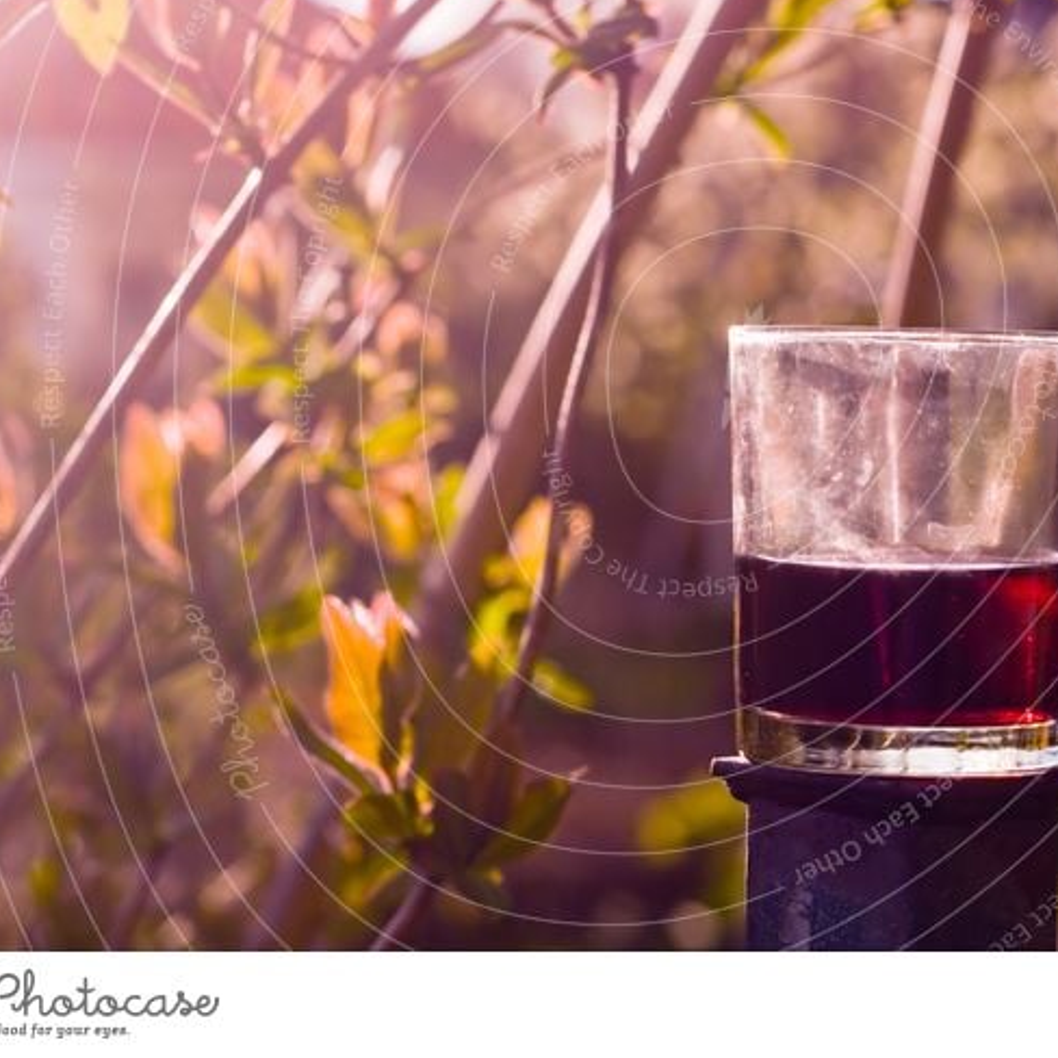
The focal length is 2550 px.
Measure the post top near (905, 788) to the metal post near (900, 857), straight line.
1.9cm

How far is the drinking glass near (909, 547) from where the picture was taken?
52.2cm

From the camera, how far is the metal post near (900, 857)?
52.1cm

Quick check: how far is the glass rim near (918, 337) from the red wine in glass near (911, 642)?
6.1cm

